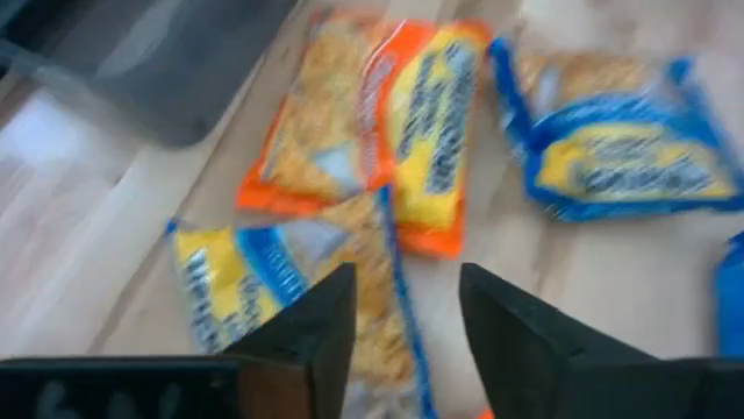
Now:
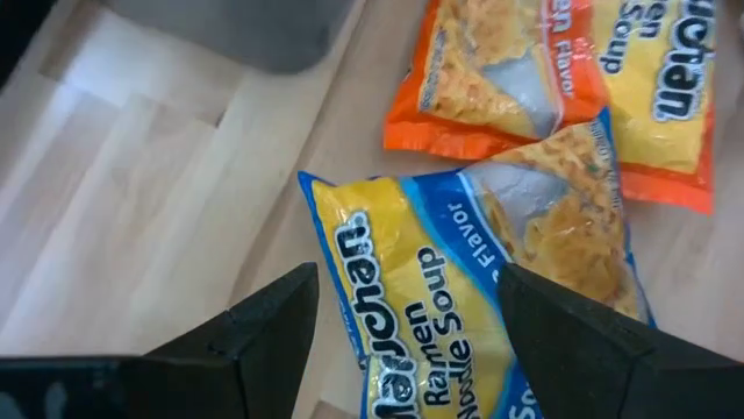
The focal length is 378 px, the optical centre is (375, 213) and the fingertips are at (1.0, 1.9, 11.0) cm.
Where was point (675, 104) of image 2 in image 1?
[440, 182]
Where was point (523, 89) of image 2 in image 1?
[338, 168]
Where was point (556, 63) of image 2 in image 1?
[365, 151]
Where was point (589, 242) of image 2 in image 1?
[363, 277]
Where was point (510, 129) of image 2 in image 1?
[327, 197]
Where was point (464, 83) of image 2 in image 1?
[294, 163]
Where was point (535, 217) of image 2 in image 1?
[324, 258]
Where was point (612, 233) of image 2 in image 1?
[379, 271]
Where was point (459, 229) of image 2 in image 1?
[272, 265]
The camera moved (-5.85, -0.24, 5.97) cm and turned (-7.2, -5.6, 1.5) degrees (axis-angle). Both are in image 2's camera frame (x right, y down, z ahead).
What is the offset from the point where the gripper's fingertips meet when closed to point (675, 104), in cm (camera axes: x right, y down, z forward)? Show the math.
Match in image 1: (440, 182)
Lens distortion: small
Without the rotation = (440, 182) rotated by (7.2, 5.6, -1.5) degrees = (479, 130)
Parallax in x = 479 - 675 = -196 px
Pixels from centre = 479 - 375 = 104 px
Depth = (focal length * move right - pixels from centre * move ahead) / parallax = (378 * (-5.85) - 104 * 5.97) / (-196) = (-2211.3 - 620.88) / (-196) = -2832.18 / (-196) = 14.4 cm
Right of the camera: about 11.6 cm
Down from the camera: about -4.2 cm
From the fingertips = (right, down, depth) - fingertips = (11.6, -4.2, 14.4) - (1.0, 1.9, 11.0) = (10.6, -6.1, 3.4) cm
Between the fingers? no
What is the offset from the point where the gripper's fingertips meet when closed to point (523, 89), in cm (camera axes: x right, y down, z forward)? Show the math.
Match in image 1: (338, 168)
Lens distortion: small
Without the rotation = (338, 168) rotated by (7.2, 5.6, -1.5) degrees = (373, 120)
Parallax in x = 373 - 523 = -150 px
Pixels from centre = 373 - 375 = -2 px
Depth = (focal length * move right - pixels from centre * move ahead) / parallax = (378 * (-5.85) - (-2) * 5.97) / (-150) = (-2211.3 - (-11.94)) / (-150) = -2199.36 / (-150) = 14.7 cm
Right of the camera = (x - centre x) * depth / focal length = (523 - 375) * 14.7 / 378 = 5.8 cm
Down from the camera = (y - centre y) * depth / focal length = (89 - 213) * 14.7 / 378 = -4.8 cm
From the fingertips = (right, down, depth) - fingertips = (5.8, -4.8, 14.7) - (1.0, 1.9, 11.0) = (4.8, -6.7, 3.7) cm
Between the fingers? no
